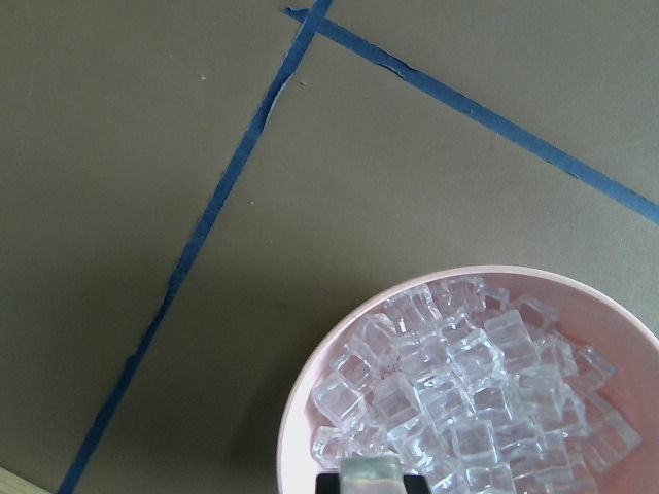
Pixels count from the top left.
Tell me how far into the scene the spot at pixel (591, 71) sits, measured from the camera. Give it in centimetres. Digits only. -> 29.7
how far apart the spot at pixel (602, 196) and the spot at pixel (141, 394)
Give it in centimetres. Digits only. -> 33.8
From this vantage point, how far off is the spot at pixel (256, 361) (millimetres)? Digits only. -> 328
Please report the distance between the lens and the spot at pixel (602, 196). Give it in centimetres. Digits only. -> 30.6
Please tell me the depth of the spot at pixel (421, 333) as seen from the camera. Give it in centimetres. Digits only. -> 26.1
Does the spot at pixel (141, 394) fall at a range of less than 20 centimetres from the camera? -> no
